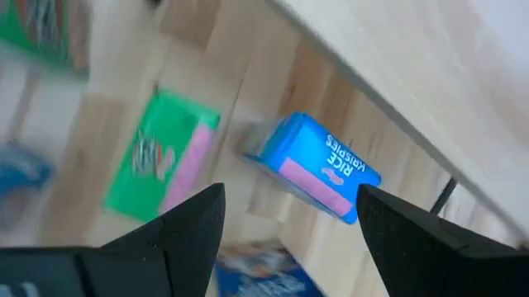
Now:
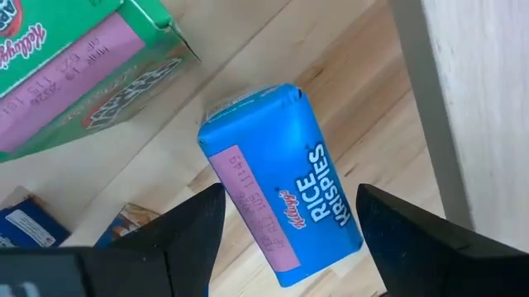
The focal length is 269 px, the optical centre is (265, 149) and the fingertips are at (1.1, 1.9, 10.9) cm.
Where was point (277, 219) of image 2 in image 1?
[327, 185]
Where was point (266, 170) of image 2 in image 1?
[309, 162]
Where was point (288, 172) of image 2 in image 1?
[320, 157]
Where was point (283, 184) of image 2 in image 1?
[321, 165]
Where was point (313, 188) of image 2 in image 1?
[337, 159]
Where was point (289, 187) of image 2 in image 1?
[325, 165]
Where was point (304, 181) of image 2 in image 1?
[331, 158]
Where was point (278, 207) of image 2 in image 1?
[325, 178]
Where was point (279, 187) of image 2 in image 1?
[320, 167]
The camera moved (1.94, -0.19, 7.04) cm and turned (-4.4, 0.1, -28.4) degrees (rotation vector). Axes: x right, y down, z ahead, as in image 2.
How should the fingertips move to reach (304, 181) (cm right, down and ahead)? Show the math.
In image 1: (331, 158)
Lens distortion: small, but the parallax is too slight for a reliable depth
Estimated depth ~ 9.4 cm
Right of the camera = (x - centre x) * depth / focal length = (304 - 265) * 9.4 / 269 = 1.4 cm
Down from the camera = (y - centre y) * depth / focal length = (181 - 149) * 9.4 / 269 = 1.1 cm
Offset = (right, down, depth) - fingertips = (1.4, 1.1, 9.4) - (1.1, 1.9, 10.9) = (0.3, -0.8, -1.5) cm
Between the fingers? maybe
